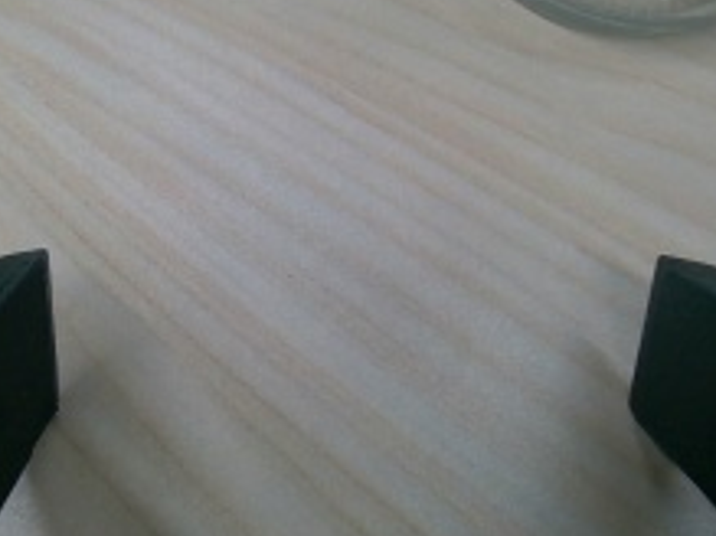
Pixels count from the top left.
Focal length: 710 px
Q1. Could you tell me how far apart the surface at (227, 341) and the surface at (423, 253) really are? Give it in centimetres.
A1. 3.3 centimetres.

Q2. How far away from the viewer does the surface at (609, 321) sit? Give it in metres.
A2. 0.111 metres.

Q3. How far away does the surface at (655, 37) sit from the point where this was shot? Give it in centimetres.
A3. 13.8 centimetres.

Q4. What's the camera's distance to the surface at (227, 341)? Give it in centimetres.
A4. 10.3 centimetres.

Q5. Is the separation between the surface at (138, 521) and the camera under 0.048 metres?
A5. No.

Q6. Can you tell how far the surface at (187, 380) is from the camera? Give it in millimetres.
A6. 100 millimetres.

